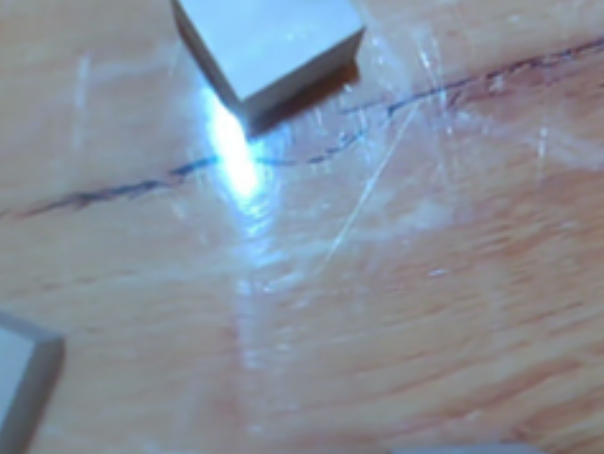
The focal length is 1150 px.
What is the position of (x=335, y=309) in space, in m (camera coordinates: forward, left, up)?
(0.256, -0.007, -0.018)

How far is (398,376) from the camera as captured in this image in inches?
10.03

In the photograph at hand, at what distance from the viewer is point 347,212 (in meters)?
0.257

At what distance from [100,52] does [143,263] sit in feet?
0.158

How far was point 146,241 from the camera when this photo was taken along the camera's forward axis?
0.256 meters

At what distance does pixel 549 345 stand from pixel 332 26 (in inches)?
3.39

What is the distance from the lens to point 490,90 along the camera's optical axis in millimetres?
259

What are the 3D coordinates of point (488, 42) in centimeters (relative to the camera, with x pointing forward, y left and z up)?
(26.0, -4.2, 4.1)

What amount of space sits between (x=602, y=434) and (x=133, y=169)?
12.0 centimetres

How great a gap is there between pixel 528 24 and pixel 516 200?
0.130ft

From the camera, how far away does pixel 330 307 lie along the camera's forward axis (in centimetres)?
25.6

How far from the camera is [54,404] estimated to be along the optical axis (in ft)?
0.832

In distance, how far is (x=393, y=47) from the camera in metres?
0.260

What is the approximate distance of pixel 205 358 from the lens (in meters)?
0.255

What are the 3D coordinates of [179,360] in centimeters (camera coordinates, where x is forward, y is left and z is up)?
(25.5, 2.7, -3.0)

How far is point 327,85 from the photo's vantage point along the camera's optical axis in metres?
0.259

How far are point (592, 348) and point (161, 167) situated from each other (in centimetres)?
10.4

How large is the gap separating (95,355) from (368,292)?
2.45 inches
